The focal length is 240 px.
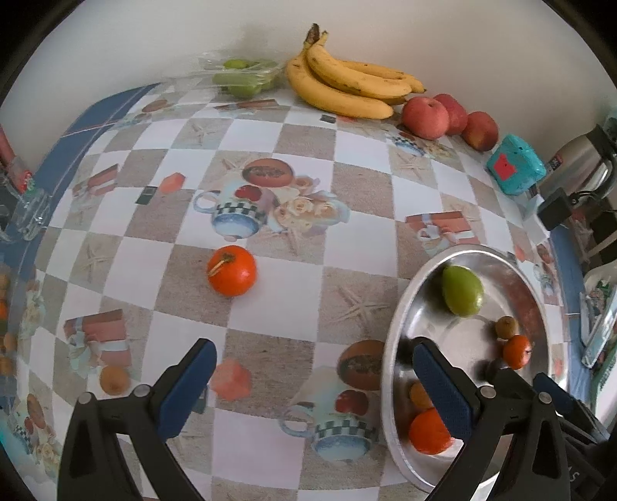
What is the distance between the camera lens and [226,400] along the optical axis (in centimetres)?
14.5

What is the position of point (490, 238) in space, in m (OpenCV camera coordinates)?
(0.225, -0.041, 0.237)

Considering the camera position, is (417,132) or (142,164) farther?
(417,132)

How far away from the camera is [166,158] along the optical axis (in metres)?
0.22

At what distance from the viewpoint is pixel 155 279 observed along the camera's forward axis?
0.17 m

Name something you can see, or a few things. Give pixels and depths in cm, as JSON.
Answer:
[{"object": "checkered tablecloth", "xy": [269, 162], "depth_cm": 23.0}]

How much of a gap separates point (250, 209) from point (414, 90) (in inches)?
12.78

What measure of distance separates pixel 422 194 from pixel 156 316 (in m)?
0.29

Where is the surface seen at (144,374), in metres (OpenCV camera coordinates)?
(-0.133, 0.082, 0.140)

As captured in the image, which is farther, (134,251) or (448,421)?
(134,251)

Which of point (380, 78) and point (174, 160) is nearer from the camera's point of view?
point (174, 160)

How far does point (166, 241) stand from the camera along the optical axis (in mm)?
185

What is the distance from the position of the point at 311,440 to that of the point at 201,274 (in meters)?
0.15

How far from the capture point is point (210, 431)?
0.13 metres

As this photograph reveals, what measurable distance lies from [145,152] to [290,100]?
0.731 feet

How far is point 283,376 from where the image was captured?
0.520ft

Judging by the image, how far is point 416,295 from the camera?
0.17 meters

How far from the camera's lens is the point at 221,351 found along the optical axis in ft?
0.52
